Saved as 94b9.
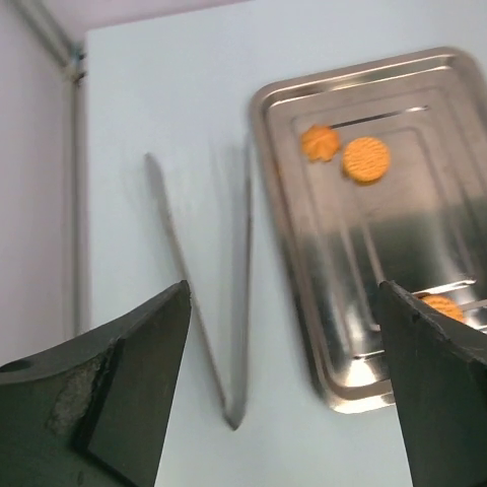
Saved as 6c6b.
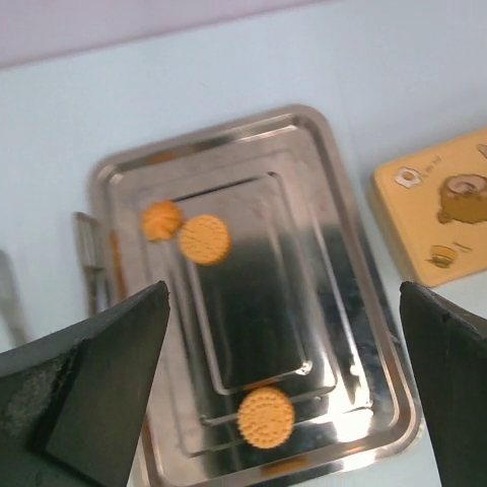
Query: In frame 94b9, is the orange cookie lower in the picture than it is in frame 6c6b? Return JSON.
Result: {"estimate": "no"}
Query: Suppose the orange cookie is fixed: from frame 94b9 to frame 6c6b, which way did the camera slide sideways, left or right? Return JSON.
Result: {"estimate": "right"}
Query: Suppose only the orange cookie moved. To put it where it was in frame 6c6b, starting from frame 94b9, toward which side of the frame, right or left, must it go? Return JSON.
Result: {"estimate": "left"}
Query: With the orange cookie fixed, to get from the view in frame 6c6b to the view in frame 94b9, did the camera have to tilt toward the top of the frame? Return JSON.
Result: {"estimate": "no"}
